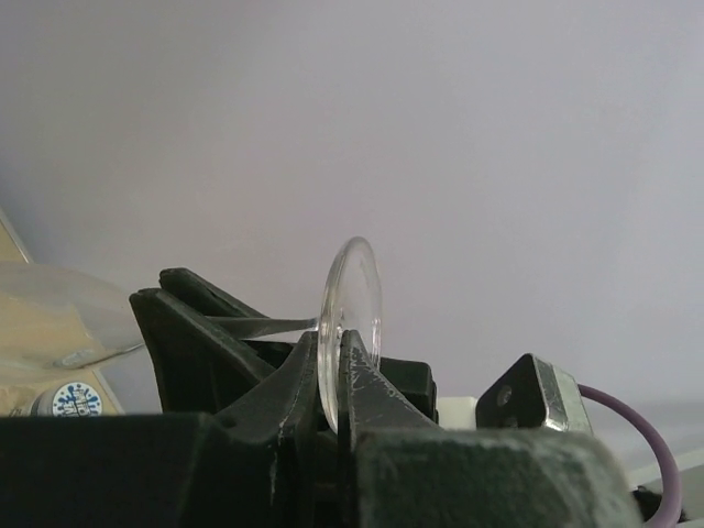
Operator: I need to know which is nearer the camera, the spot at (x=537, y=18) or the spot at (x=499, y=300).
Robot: The spot at (x=537, y=18)
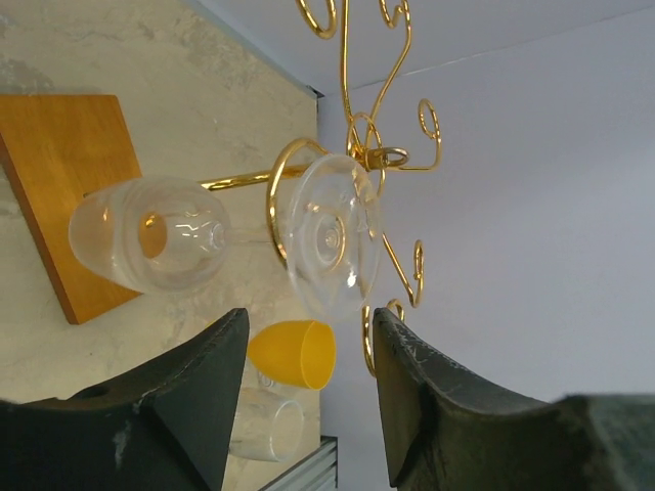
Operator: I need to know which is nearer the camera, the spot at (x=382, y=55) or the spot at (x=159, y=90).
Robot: The spot at (x=159, y=90)
